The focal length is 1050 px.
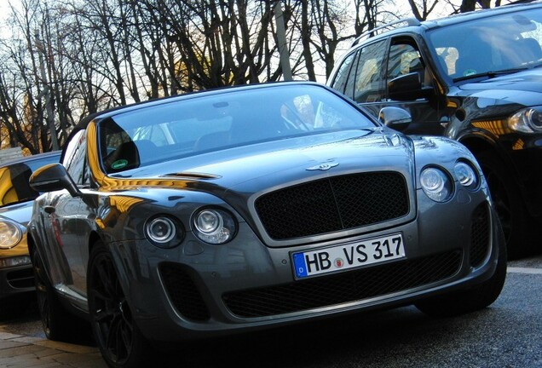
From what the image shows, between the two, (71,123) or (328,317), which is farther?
(71,123)

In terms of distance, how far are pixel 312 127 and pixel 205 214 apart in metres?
1.66

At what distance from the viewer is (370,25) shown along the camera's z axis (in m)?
34.0

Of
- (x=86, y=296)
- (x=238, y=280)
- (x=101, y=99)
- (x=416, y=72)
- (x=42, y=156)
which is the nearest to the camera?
(x=238, y=280)

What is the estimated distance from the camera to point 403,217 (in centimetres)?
462

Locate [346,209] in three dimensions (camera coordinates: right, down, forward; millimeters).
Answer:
(330, 110, 4586)

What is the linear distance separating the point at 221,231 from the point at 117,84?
3712 centimetres

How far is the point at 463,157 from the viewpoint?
5074 mm

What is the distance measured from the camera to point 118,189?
5.19m

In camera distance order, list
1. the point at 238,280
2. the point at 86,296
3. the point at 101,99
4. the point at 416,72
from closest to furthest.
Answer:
the point at 238,280 → the point at 86,296 → the point at 416,72 → the point at 101,99

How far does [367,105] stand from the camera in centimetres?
923

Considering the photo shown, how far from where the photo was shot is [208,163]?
520 cm

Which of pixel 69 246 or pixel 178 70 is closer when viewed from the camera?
pixel 69 246

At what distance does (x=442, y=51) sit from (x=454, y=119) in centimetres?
85

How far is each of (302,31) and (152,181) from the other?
78.1 ft

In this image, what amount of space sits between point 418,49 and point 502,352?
15.1 feet

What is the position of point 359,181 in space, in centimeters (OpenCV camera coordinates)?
(39, -1, 468)

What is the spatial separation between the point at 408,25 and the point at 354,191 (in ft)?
15.3

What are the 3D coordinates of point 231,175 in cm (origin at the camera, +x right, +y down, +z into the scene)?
(-18, -4, 476)

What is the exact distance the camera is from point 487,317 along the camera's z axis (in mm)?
5164

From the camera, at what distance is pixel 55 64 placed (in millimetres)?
50531

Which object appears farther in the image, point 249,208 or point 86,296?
point 86,296

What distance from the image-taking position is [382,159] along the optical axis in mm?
4797
